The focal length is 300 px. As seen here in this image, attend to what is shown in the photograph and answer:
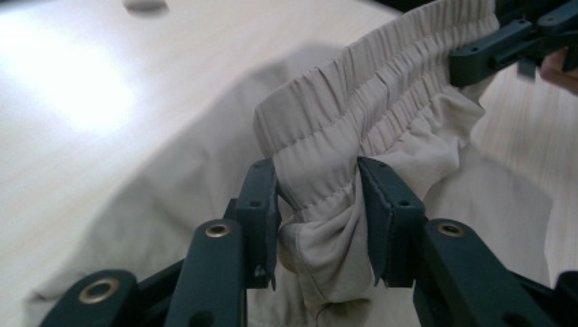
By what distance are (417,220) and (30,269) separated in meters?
0.209

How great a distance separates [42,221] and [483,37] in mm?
286

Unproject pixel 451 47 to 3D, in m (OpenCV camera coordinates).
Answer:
(0.093, -0.067, 0.168)

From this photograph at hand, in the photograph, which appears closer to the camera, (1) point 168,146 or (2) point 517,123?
(1) point 168,146

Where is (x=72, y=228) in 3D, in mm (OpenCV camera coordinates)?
(-137, 41, 186)

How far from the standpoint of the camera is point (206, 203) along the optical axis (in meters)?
0.209

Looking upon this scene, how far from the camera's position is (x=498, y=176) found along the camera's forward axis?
10.18 inches

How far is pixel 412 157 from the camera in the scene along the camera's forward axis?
14.7 centimetres

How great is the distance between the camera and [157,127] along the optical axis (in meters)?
0.246

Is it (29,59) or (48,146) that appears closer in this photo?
(48,146)

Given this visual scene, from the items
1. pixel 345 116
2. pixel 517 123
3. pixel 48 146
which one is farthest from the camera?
pixel 517 123

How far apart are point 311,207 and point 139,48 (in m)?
0.300

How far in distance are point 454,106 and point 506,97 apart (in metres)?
0.233

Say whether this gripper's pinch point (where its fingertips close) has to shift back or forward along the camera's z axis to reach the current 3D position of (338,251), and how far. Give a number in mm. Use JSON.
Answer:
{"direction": "back", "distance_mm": 20}

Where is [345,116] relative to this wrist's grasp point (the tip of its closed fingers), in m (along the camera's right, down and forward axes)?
(0.014, -0.027, 0.012)

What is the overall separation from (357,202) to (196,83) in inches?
9.39

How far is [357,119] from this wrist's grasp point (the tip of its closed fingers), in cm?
3.8

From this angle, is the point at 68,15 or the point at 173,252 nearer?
the point at 173,252

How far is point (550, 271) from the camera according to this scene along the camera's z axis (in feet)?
0.684

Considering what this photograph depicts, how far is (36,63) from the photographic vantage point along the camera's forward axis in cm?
27.8

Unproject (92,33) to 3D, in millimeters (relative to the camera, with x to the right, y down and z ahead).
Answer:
(-214, -141, 318)

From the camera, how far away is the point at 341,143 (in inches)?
4.40

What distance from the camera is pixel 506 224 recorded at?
0.229 metres

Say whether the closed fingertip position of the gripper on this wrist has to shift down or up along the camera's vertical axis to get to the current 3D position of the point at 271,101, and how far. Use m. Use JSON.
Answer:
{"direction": "up", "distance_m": 0.031}

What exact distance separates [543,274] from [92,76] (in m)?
0.403

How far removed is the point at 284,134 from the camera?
0.113 m

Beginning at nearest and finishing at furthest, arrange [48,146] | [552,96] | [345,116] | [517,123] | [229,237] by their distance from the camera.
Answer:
[229,237] → [345,116] → [48,146] → [517,123] → [552,96]
